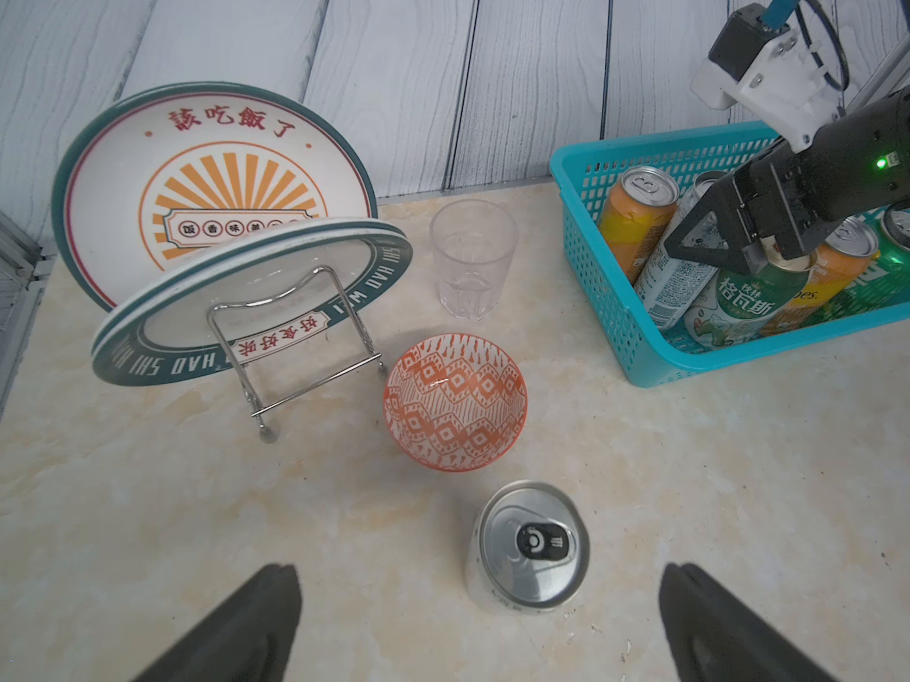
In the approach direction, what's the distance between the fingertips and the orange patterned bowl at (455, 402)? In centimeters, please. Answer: 23.8 cm from the fingertips.
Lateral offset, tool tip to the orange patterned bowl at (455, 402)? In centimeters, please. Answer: From here, 1.1 cm left.
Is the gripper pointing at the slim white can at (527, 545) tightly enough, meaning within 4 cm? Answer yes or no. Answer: no
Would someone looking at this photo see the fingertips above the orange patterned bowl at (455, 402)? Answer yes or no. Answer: No.
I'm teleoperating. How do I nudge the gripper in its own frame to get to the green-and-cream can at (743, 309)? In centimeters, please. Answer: You'd move 24.8 cm right, 4.0 cm down and 27.0 cm forward.
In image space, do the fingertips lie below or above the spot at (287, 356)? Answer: In the 2D image, the fingertips are below the spot at (287, 356).
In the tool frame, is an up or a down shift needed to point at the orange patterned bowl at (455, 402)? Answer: It's down in the gripper's frame.
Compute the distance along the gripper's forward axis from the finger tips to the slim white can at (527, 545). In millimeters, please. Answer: 63 mm from the fingertips.
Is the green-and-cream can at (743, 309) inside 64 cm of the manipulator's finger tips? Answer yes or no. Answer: yes
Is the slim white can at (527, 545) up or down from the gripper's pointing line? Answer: In the end effector's frame, pointing straight at the slim white can at (527, 545) requires the gripper to move down.
